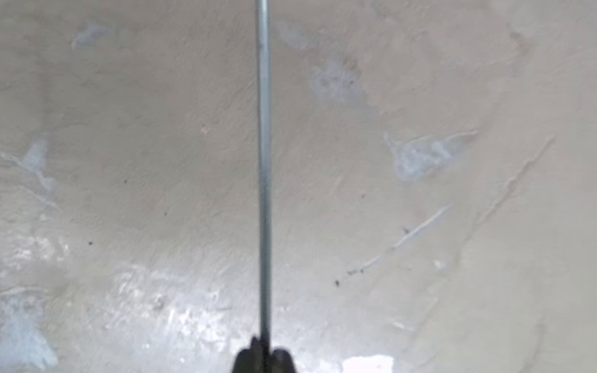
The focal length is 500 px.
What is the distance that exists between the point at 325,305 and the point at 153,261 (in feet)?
0.184

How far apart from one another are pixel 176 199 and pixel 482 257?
0.335 ft

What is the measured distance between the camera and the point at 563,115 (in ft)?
0.554

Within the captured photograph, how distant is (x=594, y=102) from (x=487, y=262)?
6.1 cm

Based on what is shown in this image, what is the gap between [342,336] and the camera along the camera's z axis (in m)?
0.173

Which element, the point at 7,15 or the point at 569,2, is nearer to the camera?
the point at 7,15

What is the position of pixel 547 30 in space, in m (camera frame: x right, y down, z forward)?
(0.080, -0.048, 0.161)

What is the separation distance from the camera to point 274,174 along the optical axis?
157 mm

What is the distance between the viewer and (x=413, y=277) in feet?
0.567

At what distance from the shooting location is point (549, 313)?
185 millimetres

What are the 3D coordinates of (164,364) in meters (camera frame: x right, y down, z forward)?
(-0.043, 0.050, 0.165)

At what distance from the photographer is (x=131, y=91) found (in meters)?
0.143

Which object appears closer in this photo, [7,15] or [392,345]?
[7,15]

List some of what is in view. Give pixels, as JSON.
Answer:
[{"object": "long thin rod", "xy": [262, 53]}]

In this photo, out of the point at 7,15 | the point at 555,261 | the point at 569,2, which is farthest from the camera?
the point at 555,261

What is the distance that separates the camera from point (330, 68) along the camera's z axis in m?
0.152

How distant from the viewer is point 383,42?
15.3 centimetres
